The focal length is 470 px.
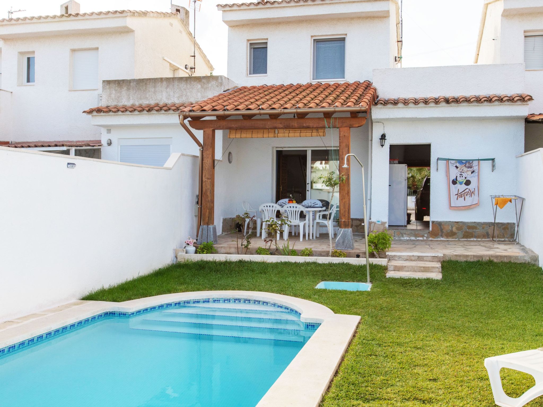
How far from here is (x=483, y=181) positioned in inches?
488

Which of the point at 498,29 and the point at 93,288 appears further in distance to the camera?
the point at 498,29

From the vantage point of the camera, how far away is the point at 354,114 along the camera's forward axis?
445 inches

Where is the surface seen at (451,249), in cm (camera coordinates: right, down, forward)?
(417, 106, 1098)

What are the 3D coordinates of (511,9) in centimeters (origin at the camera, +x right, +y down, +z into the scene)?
(706, -572, 1398)

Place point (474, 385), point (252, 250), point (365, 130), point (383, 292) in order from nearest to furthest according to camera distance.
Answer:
point (474, 385) → point (383, 292) → point (252, 250) → point (365, 130)

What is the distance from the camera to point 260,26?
15.5 metres

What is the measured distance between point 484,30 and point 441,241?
9.64 m

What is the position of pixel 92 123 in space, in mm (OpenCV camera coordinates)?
(-5419, -2418, 14406)

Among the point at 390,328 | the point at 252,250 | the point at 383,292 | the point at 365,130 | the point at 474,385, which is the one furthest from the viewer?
the point at 365,130

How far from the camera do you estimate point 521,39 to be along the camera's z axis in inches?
562

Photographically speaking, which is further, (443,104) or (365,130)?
(365,130)

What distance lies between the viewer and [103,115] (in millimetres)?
14219

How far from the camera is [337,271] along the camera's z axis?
32.5 feet

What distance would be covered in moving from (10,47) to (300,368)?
58.1ft

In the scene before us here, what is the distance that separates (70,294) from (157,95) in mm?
8217

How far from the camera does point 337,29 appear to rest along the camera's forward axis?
1491 cm

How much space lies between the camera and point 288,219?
1248 cm

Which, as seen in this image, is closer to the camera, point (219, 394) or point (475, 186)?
point (219, 394)

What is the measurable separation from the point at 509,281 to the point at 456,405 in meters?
5.57

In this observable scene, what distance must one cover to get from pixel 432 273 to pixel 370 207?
4065 millimetres

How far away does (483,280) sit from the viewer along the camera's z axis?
29.3 ft

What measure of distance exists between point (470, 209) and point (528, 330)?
22.7 ft
